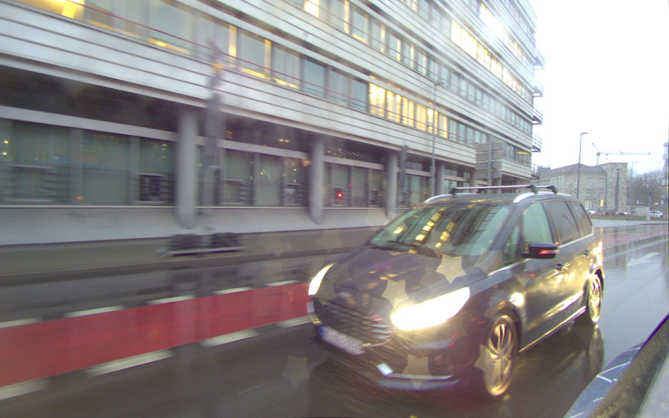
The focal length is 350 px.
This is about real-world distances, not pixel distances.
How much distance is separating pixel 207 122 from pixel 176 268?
4079 millimetres

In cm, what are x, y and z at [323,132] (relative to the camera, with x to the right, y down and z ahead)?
(-31, -310, 1537)

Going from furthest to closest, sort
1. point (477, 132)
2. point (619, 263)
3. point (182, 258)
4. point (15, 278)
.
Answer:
1. point (477, 132)
2. point (619, 263)
3. point (182, 258)
4. point (15, 278)

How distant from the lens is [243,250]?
33.4ft

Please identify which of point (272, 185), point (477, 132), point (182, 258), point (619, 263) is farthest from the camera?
point (477, 132)

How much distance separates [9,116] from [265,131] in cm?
796

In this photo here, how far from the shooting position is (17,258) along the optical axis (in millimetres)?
7649

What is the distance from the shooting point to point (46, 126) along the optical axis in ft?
31.6

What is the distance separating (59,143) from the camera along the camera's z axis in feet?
32.8

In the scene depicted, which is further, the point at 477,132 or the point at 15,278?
the point at 477,132

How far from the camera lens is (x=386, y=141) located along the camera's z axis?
18.6 meters

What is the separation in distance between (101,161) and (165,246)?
3.81m

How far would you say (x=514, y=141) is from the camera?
33.5m

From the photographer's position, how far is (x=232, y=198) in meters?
13.6

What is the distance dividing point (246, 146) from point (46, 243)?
7040 mm

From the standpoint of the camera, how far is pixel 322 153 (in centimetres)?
1578

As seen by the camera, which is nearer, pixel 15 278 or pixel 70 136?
pixel 15 278

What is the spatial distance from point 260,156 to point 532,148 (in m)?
39.8

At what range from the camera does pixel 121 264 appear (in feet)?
25.5

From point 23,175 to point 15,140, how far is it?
922mm

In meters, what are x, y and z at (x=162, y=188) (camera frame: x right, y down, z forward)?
(-5.69, -0.54, 11.75)

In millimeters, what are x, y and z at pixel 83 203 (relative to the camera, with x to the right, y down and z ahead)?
(-7306, -55, 10241)

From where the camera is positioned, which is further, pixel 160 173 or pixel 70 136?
pixel 160 173
